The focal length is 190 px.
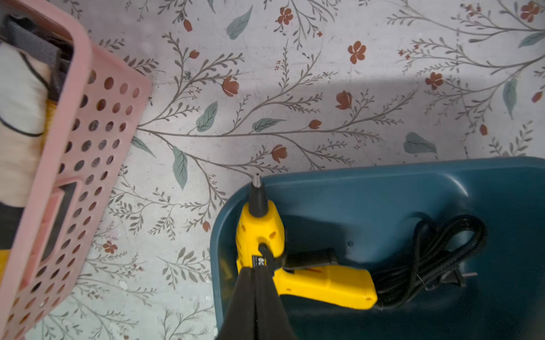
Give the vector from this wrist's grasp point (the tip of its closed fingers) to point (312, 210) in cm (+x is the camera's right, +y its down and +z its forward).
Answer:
(5.1, -1.2, 8.8)

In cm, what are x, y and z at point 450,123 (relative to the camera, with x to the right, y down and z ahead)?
(17.0, -3.7, 16.9)

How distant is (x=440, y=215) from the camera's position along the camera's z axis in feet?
0.57

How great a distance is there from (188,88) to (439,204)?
25.3cm

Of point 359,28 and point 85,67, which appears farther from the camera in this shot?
point 359,28

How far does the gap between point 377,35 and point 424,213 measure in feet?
0.51

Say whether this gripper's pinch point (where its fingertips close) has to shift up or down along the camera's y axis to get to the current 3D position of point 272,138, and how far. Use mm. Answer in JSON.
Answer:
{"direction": "up", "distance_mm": 77}

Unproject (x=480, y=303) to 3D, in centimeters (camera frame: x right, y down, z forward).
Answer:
(19.2, 11.0, 16.5)

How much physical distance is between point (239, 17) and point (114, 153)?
15.9cm

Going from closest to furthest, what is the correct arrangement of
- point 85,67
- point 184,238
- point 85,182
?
point 85,67, point 85,182, point 184,238

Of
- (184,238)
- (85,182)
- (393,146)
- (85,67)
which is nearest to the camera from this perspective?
(85,67)

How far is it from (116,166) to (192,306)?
0.520 ft

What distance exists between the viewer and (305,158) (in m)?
0.18

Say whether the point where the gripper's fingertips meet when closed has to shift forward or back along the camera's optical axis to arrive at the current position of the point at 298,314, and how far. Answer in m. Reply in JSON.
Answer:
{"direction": "back", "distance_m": 0.033}

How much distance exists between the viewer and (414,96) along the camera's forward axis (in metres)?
0.17

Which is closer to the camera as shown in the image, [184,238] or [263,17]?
[263,17]

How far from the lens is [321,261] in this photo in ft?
0.50

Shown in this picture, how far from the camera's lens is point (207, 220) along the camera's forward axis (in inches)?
7.66

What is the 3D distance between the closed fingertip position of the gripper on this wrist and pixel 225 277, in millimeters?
58

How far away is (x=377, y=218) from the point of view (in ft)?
0.59

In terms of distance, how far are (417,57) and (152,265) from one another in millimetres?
316

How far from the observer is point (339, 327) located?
186 mm

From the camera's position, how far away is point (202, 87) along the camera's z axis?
17.8cm

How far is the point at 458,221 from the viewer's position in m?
0.17

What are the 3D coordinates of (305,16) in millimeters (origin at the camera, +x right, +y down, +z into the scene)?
(40, -123, 164)

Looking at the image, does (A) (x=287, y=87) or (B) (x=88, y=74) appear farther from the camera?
(A) (x=287, y=87)

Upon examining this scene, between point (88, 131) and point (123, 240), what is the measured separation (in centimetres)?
12.1
